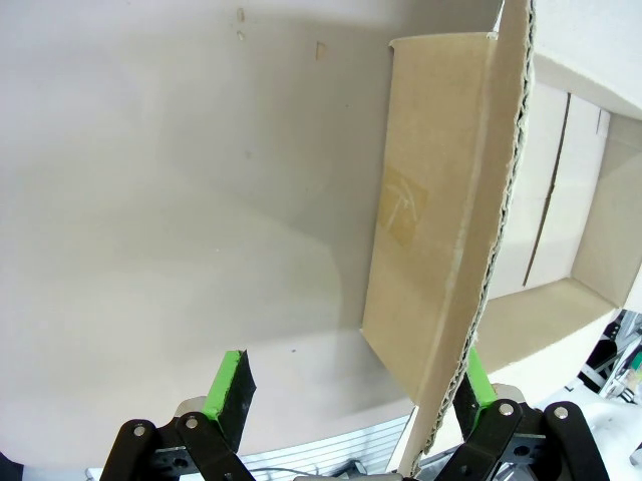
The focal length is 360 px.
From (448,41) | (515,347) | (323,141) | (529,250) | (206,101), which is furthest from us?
(529,250)

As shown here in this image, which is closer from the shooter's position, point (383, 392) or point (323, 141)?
point (323, 141)

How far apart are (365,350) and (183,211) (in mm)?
221

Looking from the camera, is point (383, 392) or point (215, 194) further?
point (383, 392)

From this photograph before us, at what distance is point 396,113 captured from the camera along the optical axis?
24.0cm

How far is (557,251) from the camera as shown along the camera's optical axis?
402mm

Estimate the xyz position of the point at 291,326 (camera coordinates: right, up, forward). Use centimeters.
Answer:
(-2.5, -6.8, 30.5)

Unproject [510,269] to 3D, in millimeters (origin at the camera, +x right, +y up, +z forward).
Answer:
(214, -26, 375)

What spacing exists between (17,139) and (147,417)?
267mm

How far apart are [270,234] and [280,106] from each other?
9.1 centimetres

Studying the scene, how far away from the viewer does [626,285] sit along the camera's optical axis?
35.1 centimetres

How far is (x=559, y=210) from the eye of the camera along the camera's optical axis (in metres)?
0.371

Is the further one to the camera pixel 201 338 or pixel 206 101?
pixel 201 338

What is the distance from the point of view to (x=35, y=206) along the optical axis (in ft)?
0.626

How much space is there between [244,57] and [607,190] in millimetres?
457

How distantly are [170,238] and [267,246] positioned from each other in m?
0.071

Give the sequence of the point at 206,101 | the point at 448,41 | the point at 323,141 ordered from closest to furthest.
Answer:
the point at 448,41 < the point at 206,101 < the point at 323,141

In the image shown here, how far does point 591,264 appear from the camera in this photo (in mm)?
406

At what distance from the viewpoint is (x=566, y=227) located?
392 mm

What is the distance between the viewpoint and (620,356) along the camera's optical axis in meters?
1.264

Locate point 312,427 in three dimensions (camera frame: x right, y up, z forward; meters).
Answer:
(-0.010, -0.207, 0.381)

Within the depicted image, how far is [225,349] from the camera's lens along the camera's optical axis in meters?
0.292

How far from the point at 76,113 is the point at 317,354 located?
0.916 ft
